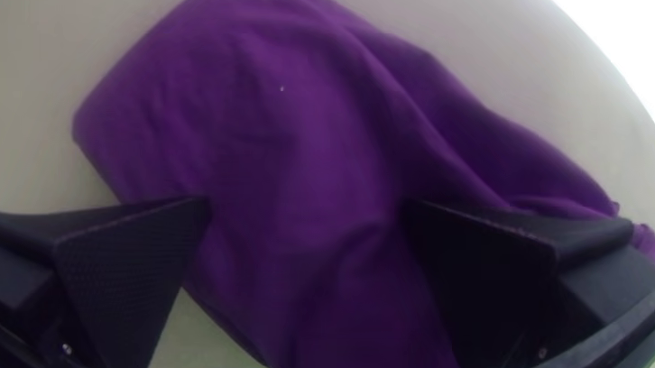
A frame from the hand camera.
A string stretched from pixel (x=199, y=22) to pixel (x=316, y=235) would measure 3.6 in.
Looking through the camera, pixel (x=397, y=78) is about 4.2 in away.
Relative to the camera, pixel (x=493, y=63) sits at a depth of 6.5 in.
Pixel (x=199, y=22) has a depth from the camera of 4.0 in.
